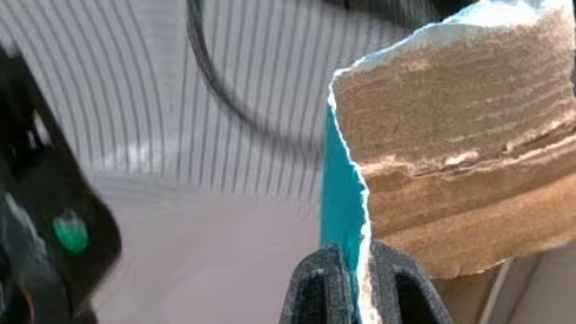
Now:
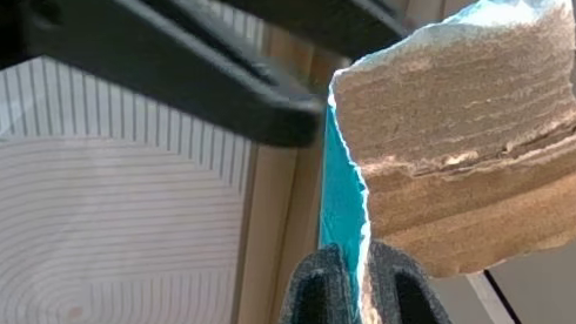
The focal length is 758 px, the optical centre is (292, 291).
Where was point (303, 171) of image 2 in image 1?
hidden
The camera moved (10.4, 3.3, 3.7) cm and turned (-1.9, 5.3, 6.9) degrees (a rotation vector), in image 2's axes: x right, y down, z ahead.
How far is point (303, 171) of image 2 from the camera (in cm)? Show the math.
Same point in image 1: hidden, so can't triangulate
Depth by eye ≈ 82.4 cm
